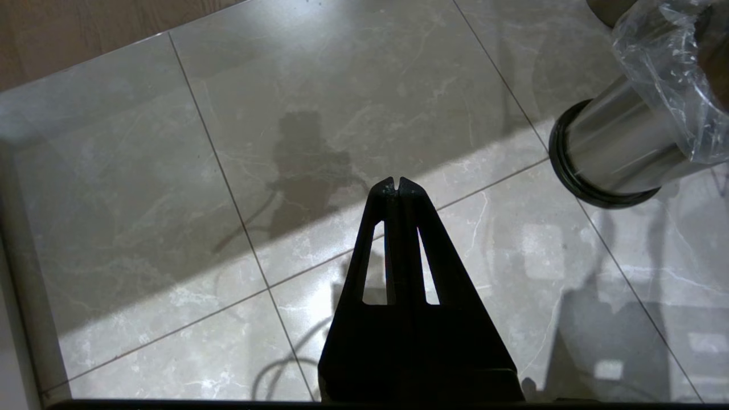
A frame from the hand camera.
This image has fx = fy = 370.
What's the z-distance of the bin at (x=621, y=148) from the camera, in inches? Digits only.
23.7
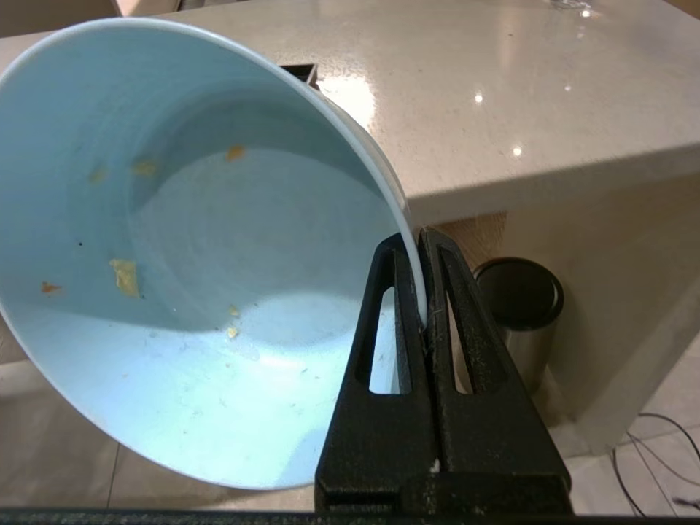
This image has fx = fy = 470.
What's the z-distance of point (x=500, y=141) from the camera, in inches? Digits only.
18.1
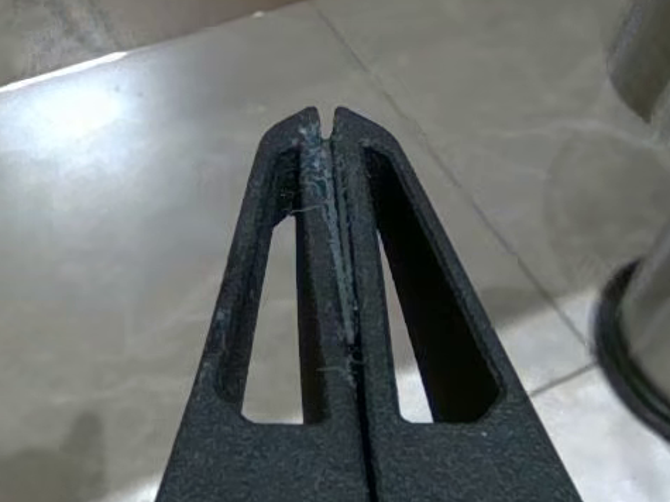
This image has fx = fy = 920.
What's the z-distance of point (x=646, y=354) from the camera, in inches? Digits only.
35.8
